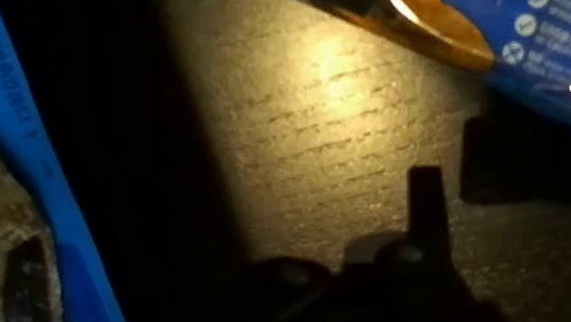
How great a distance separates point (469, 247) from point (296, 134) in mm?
53

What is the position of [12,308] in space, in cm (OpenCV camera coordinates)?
(-6.5, 3.5, 20.0)

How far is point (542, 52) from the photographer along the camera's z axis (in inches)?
6.06

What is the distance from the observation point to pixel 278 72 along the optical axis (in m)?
0.197

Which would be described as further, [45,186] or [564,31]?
[45,186]

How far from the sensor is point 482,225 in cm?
18.8

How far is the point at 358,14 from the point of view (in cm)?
17.1

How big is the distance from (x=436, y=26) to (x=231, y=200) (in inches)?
3.20

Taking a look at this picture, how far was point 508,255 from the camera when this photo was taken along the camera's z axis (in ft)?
0.617

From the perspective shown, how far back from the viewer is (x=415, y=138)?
0.188m

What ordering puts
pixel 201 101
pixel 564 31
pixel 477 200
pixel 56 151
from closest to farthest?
1. pixel 564 31
2. pixel 477 200
3. pixel 201 101
4. pixel 56 151

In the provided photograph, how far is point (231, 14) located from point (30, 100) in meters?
0.064

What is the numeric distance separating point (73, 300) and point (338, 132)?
0.280ft

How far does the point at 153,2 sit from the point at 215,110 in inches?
1.25

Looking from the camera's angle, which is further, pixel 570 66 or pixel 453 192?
pixel 453 192

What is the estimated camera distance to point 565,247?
7.15 inches

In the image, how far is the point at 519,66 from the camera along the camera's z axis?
157 millimetres

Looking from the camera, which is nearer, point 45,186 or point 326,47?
point 326,47

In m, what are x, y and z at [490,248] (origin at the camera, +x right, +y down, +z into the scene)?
(0.052, 0.022, 0.189)

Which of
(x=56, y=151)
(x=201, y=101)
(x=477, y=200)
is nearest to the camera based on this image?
(x=477, y=200)

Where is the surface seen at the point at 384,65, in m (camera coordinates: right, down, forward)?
(0.024, -0.023, 0.185)

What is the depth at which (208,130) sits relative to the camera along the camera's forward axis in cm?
21.0
